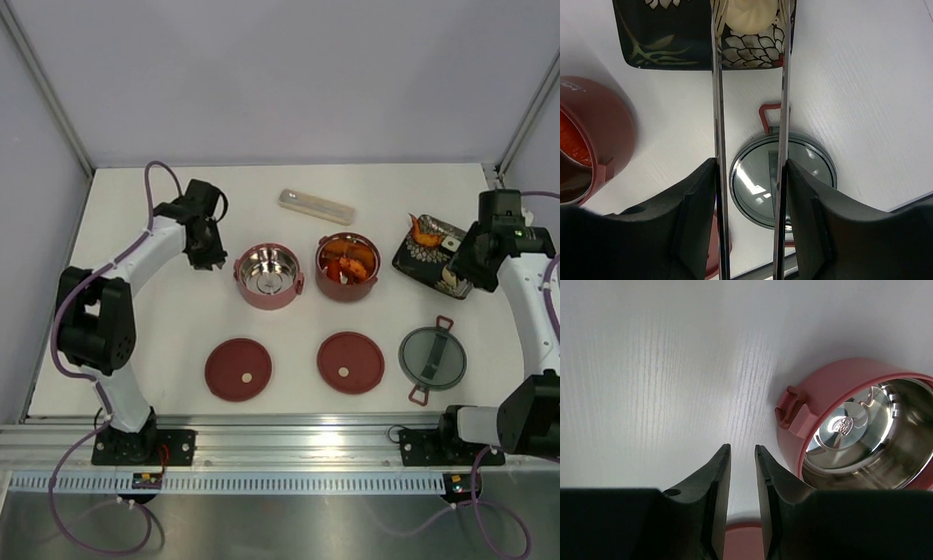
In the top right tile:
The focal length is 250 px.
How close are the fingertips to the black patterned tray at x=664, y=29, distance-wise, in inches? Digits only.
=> 8.2
